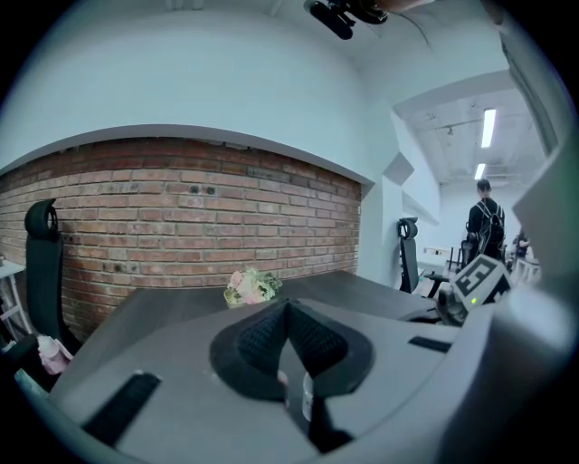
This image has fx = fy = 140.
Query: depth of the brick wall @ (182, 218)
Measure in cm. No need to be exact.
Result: 50
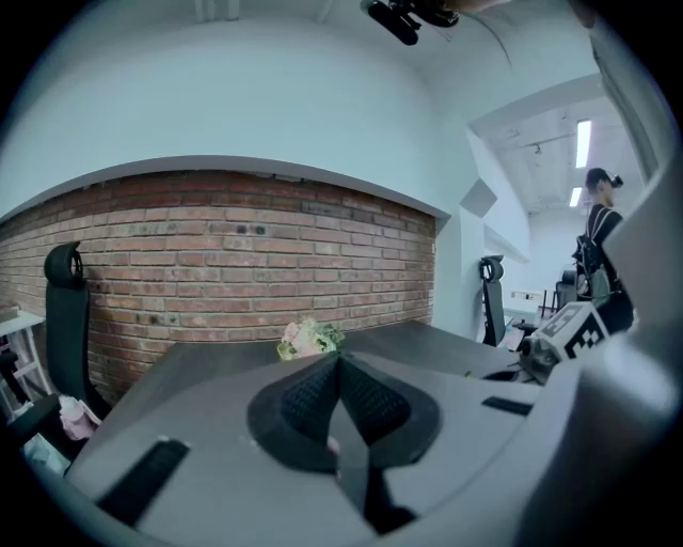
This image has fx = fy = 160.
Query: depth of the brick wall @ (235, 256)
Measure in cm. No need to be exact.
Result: 54
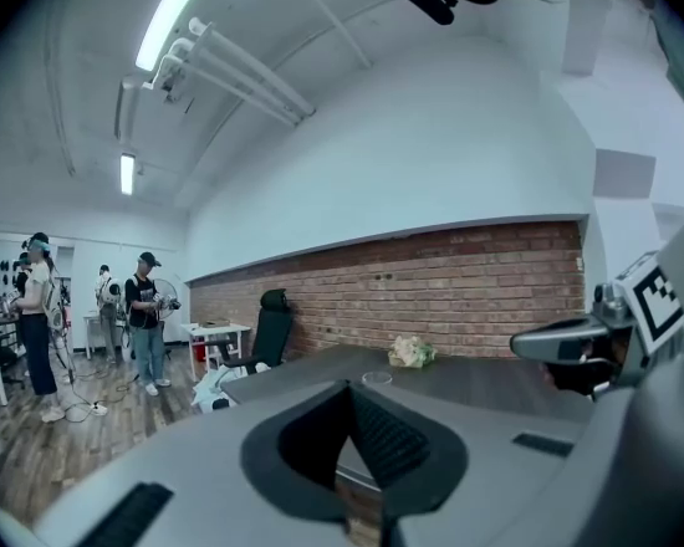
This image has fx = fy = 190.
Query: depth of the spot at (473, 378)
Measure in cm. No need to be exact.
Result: 55
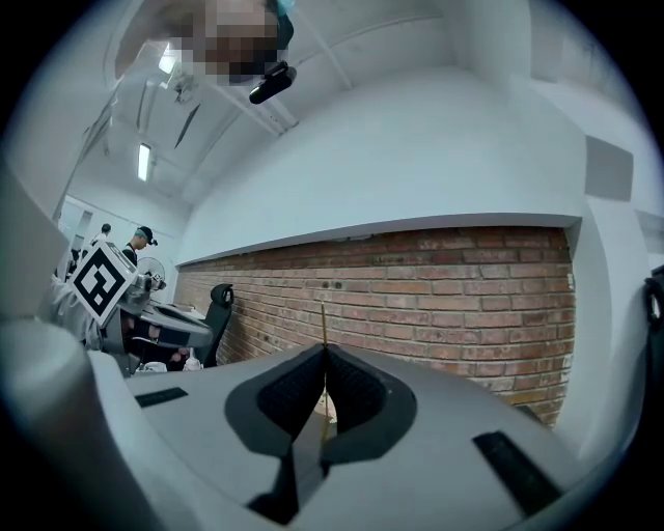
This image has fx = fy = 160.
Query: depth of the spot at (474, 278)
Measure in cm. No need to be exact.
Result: 45
